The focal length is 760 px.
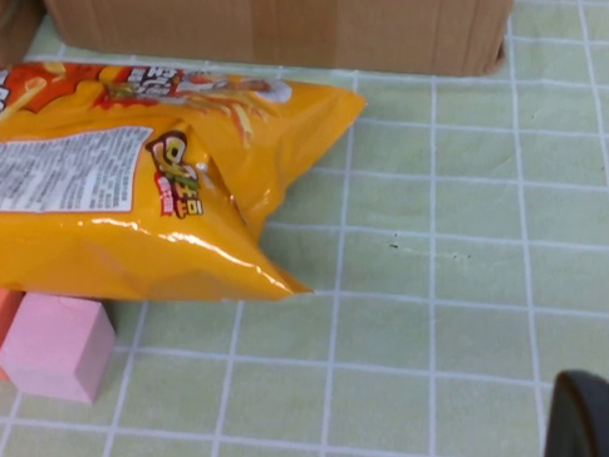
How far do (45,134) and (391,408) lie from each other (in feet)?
0.648

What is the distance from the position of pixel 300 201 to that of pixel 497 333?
124mm

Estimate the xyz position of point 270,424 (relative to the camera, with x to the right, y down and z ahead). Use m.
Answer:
(-0.015, 0.088, 0.343)

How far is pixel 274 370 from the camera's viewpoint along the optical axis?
357 millimetres

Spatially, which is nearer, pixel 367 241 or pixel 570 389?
pixel 570 389

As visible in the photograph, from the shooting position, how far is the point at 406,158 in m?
0.429

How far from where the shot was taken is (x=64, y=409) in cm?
34.8

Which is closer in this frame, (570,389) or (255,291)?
(570,389)

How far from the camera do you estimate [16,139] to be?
343 mm

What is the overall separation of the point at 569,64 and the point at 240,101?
0.231m

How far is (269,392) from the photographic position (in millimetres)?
351

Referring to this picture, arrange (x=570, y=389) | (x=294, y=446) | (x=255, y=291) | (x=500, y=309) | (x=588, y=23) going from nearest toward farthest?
(x=570, y=389) → (x=255, y=291) → (x=294, y=446) → (x=500, y=309) → (x=588, y=23)

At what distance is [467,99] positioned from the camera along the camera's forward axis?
45.4 centimetres

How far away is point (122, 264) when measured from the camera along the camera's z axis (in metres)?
0.312

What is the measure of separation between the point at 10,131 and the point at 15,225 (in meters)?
0.061

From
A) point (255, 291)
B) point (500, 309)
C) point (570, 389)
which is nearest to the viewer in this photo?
point (570, 389)

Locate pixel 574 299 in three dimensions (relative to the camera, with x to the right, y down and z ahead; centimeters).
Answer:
(13.2, 3.5, 37.6)

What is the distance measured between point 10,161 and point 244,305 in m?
0.127

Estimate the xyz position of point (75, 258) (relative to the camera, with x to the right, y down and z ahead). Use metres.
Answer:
(-0.094, 0.012, 0.314)

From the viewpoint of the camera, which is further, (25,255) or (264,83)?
(264,83)

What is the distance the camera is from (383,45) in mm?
447

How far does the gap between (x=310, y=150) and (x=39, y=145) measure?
0.126 metres

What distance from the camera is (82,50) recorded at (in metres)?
0.484
